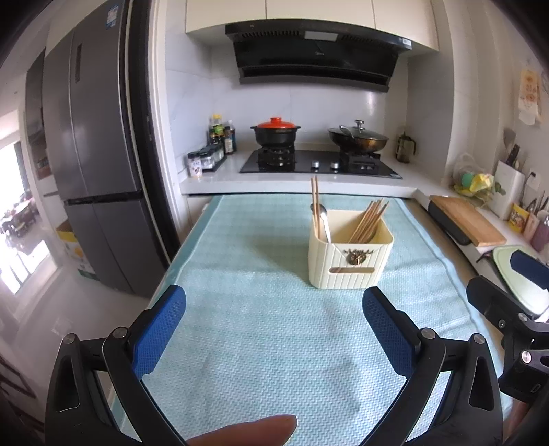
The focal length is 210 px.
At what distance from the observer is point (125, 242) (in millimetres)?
983

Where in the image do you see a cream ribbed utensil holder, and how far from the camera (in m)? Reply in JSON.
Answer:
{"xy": [350, 271], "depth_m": 0.406}

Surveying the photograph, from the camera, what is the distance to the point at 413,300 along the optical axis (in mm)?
385

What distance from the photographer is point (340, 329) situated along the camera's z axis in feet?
1.15

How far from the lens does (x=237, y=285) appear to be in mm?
456

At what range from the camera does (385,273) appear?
46.1 cm

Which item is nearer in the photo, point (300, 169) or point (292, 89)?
point (300, 169)

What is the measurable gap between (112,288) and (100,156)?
1.15 m

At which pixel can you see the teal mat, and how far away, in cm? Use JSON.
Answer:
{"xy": [257, 343], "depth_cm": 33.9}

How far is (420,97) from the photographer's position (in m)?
0.86

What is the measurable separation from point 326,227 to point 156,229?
813mm

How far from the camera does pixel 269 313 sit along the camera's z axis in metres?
0.40

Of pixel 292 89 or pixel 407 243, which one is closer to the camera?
pixel 407 243

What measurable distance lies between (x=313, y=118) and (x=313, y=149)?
8.07 inches

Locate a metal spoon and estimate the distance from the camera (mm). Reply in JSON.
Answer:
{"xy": [325, 221], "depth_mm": 468}

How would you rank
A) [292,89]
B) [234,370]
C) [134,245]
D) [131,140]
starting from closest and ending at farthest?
1. [234,370]
2. [131,140]
3. [134,245]
4. [292,89]

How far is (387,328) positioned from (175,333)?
1.297 ft

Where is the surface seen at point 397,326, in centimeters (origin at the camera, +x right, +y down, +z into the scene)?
(5.2, 4.2, 7.1)

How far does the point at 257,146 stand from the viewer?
130.6cm

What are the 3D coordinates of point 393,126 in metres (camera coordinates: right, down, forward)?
(0.806, -0.673, 1.137)
